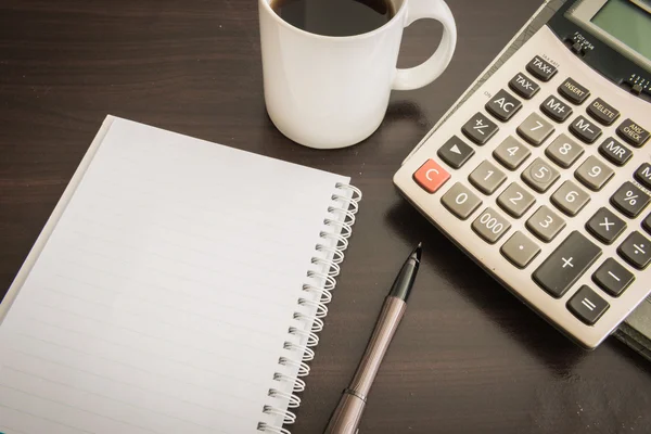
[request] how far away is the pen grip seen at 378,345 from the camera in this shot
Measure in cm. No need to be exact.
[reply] 49cm
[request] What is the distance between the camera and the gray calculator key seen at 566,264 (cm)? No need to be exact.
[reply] 50cm
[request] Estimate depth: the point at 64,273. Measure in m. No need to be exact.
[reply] 0.50m
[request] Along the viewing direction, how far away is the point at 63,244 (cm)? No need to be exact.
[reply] 51cm
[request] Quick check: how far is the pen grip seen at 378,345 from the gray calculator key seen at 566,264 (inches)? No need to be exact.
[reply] 4in
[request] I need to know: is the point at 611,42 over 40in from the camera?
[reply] no
